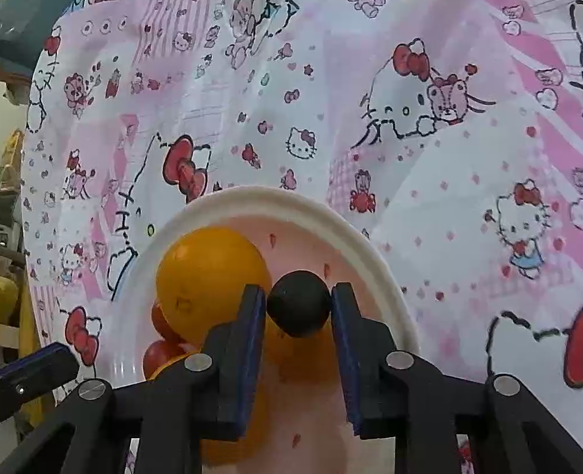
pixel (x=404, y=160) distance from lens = 0.162 m
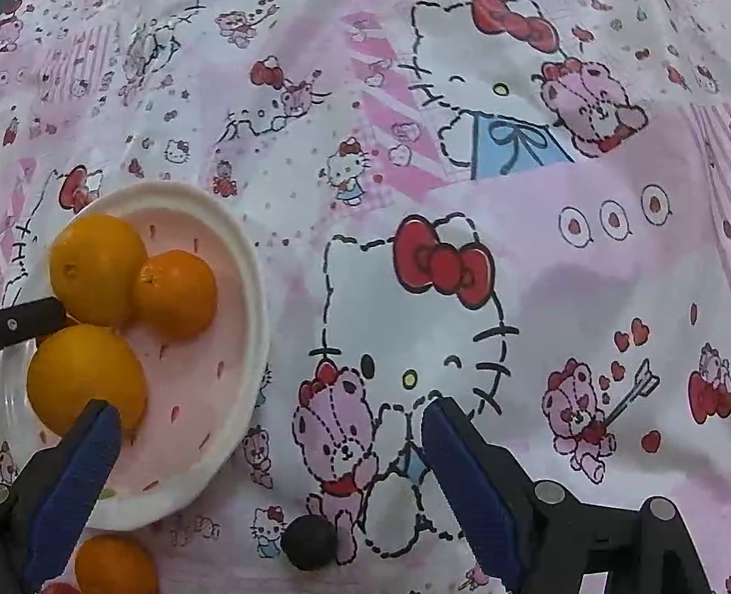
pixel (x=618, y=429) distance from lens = 0.149 m
